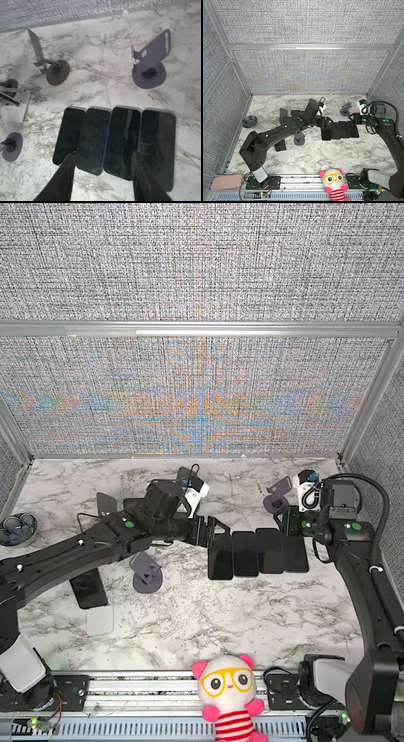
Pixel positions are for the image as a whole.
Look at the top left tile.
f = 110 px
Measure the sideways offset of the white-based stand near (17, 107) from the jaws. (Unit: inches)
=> 11.3 in to the left
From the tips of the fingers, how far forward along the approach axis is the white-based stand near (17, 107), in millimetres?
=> 284 mm
